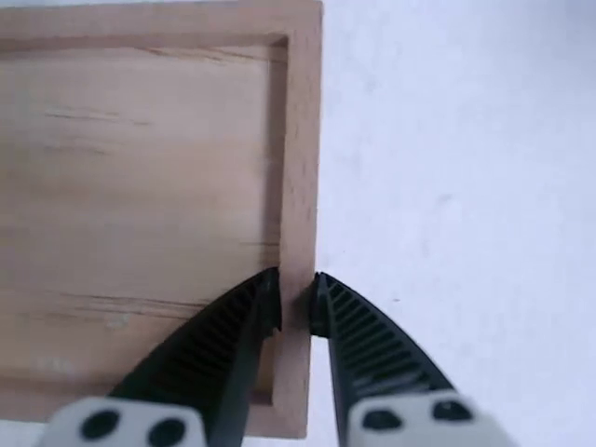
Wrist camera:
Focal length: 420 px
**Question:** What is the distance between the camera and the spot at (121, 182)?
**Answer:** around 13.9 cm

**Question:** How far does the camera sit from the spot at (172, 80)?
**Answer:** around 14.4 cm

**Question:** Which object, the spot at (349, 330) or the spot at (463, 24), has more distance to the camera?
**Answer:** the spot at (463, 24)

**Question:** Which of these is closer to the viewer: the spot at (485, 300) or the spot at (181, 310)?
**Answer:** the spot at (181, 310)

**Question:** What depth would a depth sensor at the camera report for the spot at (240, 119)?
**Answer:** around 14.5 cm

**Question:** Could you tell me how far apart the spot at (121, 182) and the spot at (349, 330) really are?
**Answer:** around 8.9 cm

